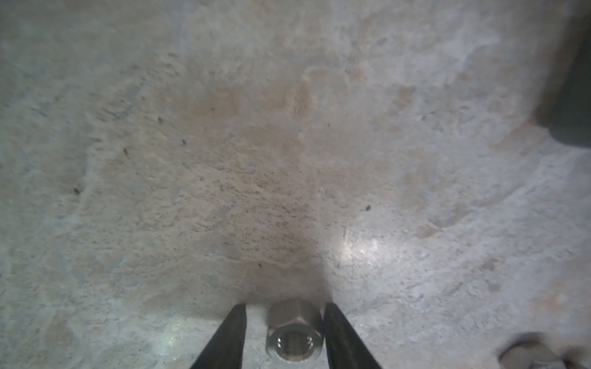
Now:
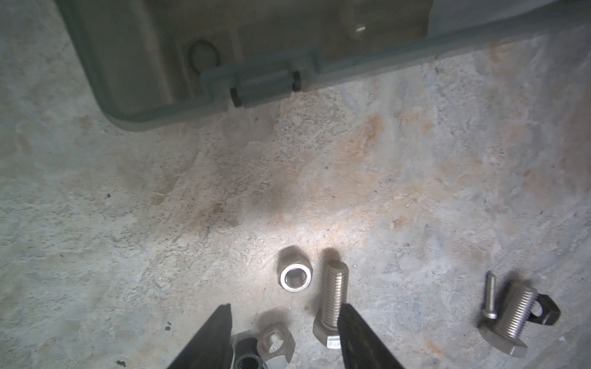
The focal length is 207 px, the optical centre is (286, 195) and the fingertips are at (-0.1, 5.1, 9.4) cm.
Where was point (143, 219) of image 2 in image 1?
[391, 250]
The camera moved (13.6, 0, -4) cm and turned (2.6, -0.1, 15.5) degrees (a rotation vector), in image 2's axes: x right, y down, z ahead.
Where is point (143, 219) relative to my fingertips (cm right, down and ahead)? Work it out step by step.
In image 1: (391, 250)
Lens distortion: small
Corrected for the turn = (391, 250) rotated by (-2.6, 0.1, -15.5) degrees = (405, 229)
Disparity in x = 405 - 143 = 262 px
Pixels from centre = 405 - 286 = 119 px
Depth = (focal length × move right - pixels from centre × move ahead) / disparity = (207 × 13.6 - 119 × (-4)) / 262 = (2815.2 - (-476)) / 262 = 3291.2 / 262 = 12.6 cm
Right of the camera ≈ -8.6 cm
Down from the camera ≈ 1.3 cm
From the fingertips = (right, down, depth) - fingertips = (-8.6, 1.3, 12.6) - (-0.1, 5.1, 9.4) = (-8.5, -3.8, 3.2) cm
Would the fingertips close on that exact spot? no
